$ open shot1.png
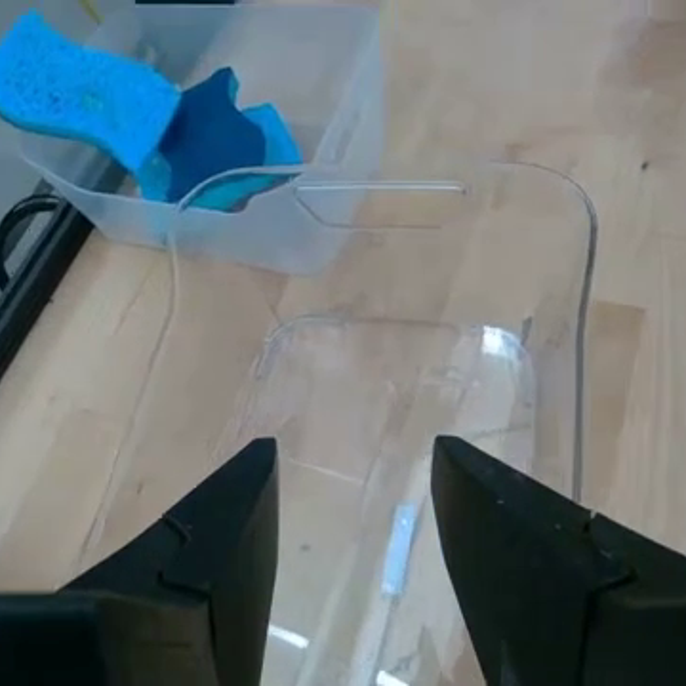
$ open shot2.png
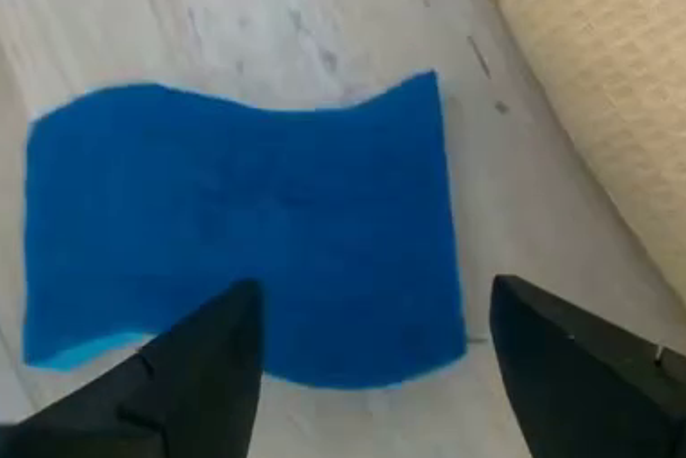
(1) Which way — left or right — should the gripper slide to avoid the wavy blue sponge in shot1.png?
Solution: Right
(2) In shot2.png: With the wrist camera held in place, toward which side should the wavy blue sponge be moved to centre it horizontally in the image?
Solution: Right
